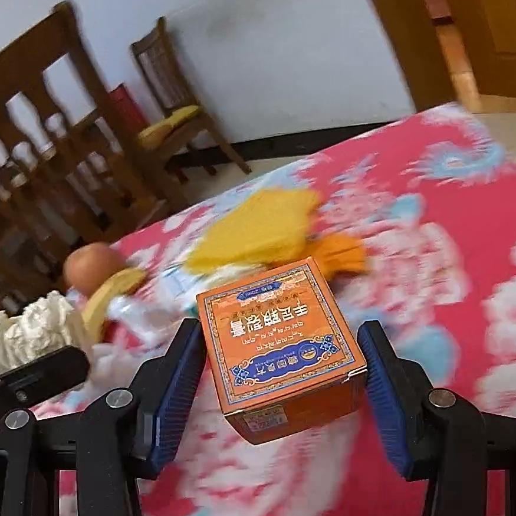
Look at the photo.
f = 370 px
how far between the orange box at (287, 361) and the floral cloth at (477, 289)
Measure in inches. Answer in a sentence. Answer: Measured in 3D, the distance from the orange box at (287, 361) to the floral cloth at (477, 289) is 5.6 in.
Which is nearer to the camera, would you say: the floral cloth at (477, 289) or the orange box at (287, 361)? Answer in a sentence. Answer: Comparing the floral cloth at (477, 289) with the orange box at (287, 361), the nearer to the camera is the orange box.
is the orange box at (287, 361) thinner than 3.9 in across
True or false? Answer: true
